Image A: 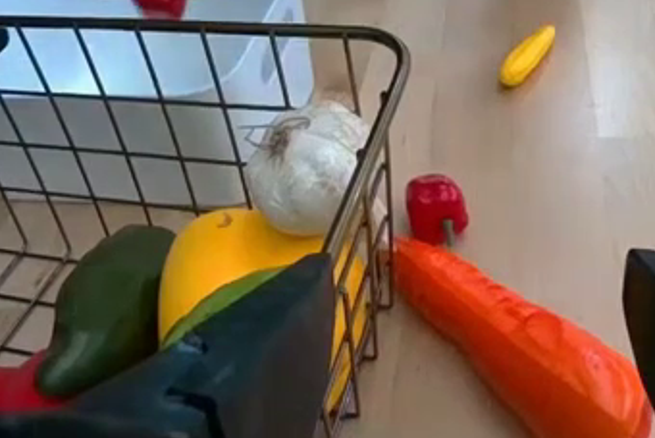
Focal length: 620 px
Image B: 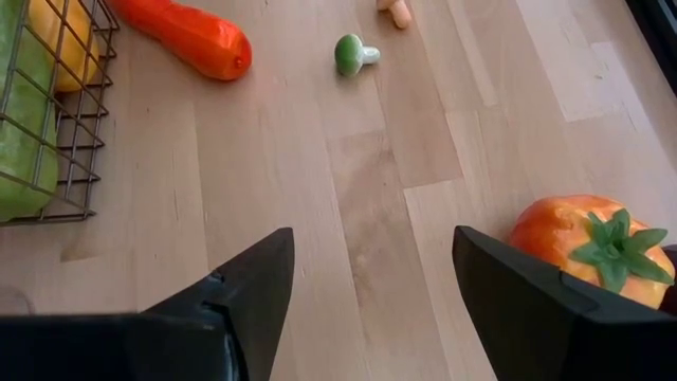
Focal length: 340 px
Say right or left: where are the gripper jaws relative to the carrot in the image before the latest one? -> left
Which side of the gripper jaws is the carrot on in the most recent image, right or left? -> left
